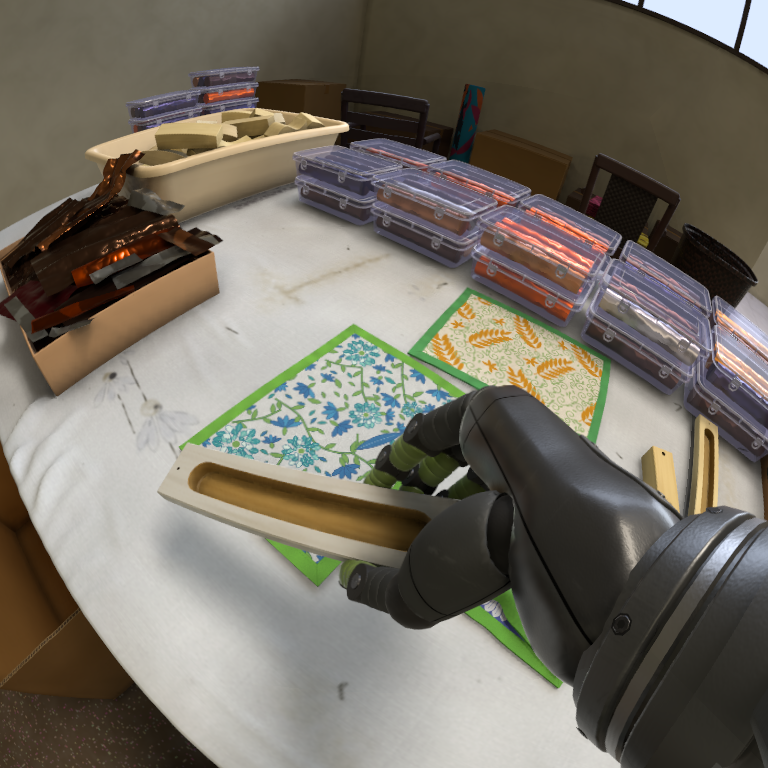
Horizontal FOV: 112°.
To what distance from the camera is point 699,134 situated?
1.709 m

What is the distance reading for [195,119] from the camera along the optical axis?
2.433 feet

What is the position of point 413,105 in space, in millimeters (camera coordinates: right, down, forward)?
(136, -1280, 1491)

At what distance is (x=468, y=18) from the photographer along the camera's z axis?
2.124 m

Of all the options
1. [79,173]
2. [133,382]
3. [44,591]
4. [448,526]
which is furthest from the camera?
[79,173]

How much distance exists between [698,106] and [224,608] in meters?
3.358

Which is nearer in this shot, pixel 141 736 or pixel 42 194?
pixel 141 736

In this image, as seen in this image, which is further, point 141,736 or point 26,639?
point 141,736

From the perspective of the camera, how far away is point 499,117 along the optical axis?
2569 mm

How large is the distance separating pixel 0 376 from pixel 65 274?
0.152 metres

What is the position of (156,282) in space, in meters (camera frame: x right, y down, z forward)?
(-0.246, -0.110, 0.367)

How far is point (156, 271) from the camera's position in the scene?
38.4 centimetres

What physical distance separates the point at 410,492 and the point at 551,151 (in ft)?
9.915

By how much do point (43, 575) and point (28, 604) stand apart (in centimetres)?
19.1

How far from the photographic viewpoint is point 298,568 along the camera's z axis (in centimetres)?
25.4

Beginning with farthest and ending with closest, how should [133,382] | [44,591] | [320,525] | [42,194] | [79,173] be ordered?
[79,173] → [42,194] → [44,591] → [133,382] → [320,525]

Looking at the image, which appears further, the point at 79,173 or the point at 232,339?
the point at 79,173

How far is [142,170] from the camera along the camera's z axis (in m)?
0.449

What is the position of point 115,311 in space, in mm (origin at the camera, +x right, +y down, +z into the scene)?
(-279, -75, 339)

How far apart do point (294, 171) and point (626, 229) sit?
62.84 inches

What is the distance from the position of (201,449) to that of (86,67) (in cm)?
263.3

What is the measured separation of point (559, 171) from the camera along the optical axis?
214.1 centimetres

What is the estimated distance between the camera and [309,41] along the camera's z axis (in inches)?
91.78
